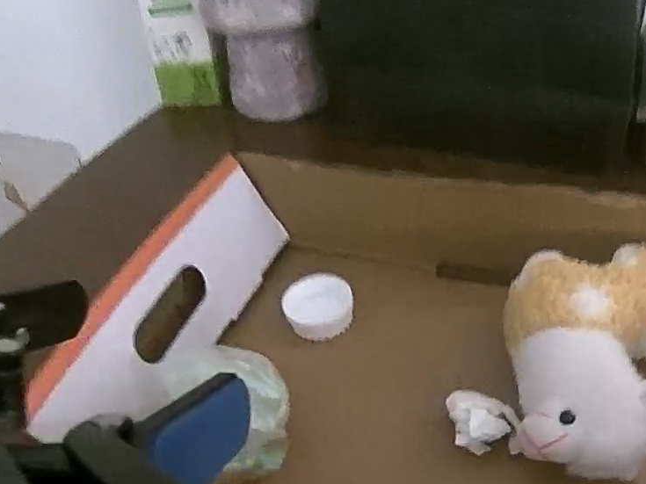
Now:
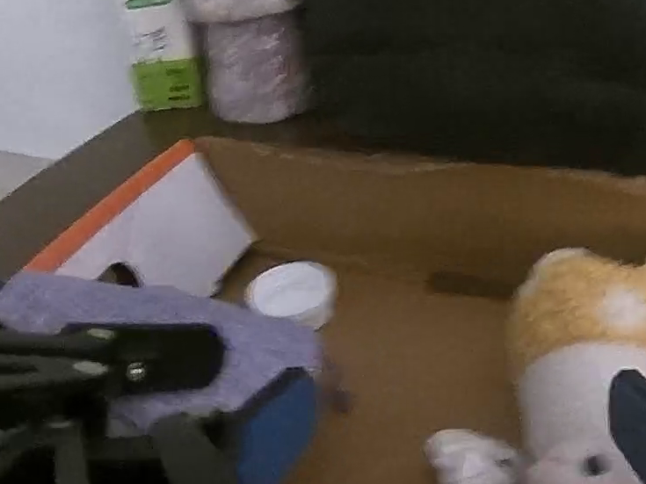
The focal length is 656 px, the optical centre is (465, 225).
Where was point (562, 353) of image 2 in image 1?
[545, 334]
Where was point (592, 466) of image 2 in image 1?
[567, 417]
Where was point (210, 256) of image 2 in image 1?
[255, 253]
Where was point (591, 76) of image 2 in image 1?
[571, 89]
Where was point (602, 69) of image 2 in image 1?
[581, 84]
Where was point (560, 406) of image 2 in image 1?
[542, 374]
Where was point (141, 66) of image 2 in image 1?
[164, 67]
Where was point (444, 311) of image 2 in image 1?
[451, 295]
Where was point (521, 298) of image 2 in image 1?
[514, 290]
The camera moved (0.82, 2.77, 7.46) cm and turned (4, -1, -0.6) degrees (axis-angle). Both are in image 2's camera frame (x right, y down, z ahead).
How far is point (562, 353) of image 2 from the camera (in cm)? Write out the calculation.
Same point in image 1: (545, 334)
Lens distortion: small
Corrected for the turn = (545, 334) rotated by (-4, 1, 0.6) degrees = (556, 383)
Shift in y = 383 - 353 = 30 px
Pixels from centre = 383 - 225 = 158 px
Depth = (focal length × move down - pixels from centre × move ahead) / shift = (656 × 2.77 - 158 × 7.46) / 30 = (1817.12 - 1178.68) / 30 = 638.44 / 30 = 21.3 cm
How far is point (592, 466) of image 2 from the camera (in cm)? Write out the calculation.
Same point in image 1: (567, 417)
Lens distortion: too large to triangulate
Depth ≈ 18.7 cm
